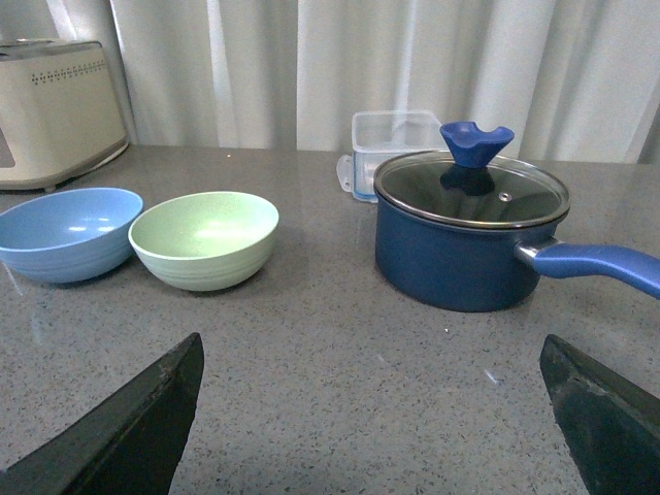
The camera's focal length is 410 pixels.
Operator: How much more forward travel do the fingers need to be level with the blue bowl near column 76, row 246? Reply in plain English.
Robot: Looking down the gripper's axis, the fingertips are behind the blue bowl near column 76, row 246 by 22.5 centimetres.
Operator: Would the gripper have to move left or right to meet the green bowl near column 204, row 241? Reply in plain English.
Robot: With the gripper as reference, the green bowl near column 204, row 241 sits to the left.
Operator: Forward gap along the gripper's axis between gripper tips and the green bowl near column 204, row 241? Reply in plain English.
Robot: For the fingertips to be even with the green bowl near column 204, row 241, the arm must advance 30.1 centimetres.
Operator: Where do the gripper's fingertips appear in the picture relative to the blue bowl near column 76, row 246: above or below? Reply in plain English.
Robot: The gripper's fingertips appear below the blue bowl near column 76, row 246 in the picture.
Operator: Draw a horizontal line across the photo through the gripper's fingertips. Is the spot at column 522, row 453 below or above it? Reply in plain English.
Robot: The spot at column 522, row 453 appears below the gripper's fingertips in the photo.
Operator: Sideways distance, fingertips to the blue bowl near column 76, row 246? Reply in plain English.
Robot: To be in line with the blue bowl near column 76, row 246, the fingertips should slide 22.4 centimetres left.
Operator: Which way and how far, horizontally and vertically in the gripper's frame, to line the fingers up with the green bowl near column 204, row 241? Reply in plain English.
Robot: In gripper coordinates, pointing the fingers straight at the green bowl near column 204, row 241 calls for a shift of 14.1 centimetres left and 13.6 centimetres down.
